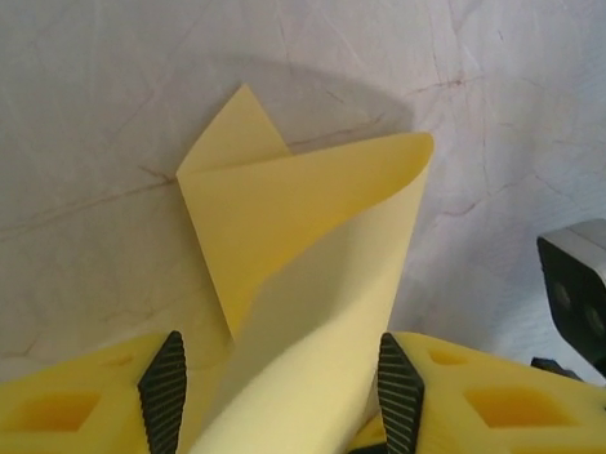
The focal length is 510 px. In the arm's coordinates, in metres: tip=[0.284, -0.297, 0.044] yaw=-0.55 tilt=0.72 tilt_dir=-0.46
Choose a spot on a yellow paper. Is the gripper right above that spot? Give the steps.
Yellow paper: pixel (304, 232)
Going straight down, the gripper lands at: (200, 292)
Gap right in the picture ≈ 0.025 m
Gap up in the picture ≈ 0.008 m
Picture right, in the arm's axes = (cos(yaw), sin(yaw)) = (cos(-0.55), sin(-0.55)) = (0.853, -0.523)
Picture up, in the arm's axes = (-sin(yaw), cos(yaw)) = (0.523, 0.853)
Move = gap right × picture right + gap up × picture up = 0.025 × (0.853, -0.523) + 0.008 × (0.523, 0.853) = (0.026, -0.006) m
New position = tip + move = (0.284, -0.297) + (0.026, -0.006) = (0.310, -0.303) m
Distance to move = √(0.026² + (-0.006)²) = 0.027 m
Lined up (within 0.02 m)? 0.027 ≥ 0.02, so no
